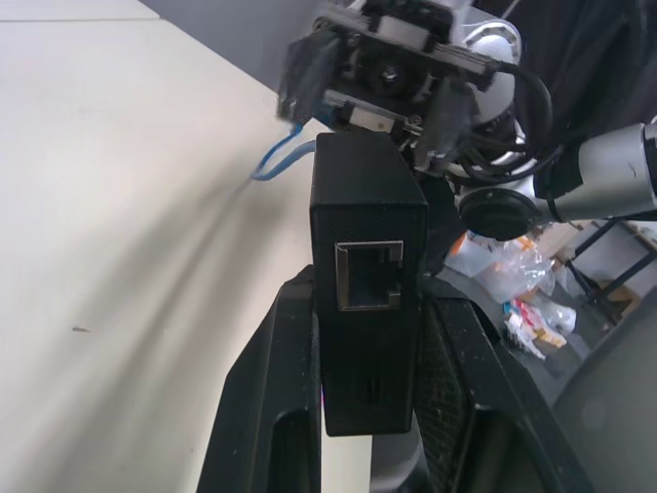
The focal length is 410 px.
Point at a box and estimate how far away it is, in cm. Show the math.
Position in the image: (366, 297)
Opposite edges: (315, 284), (418, 284)
Size in the image = 418 - 315 = 103 px
True size: about 1.9 cm
Depth = focal length * true size / size in the image = 410 * 1.9 / 103 = 7.6 cm
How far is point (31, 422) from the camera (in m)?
0.150
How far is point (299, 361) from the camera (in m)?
0.065
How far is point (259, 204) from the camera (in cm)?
34.4
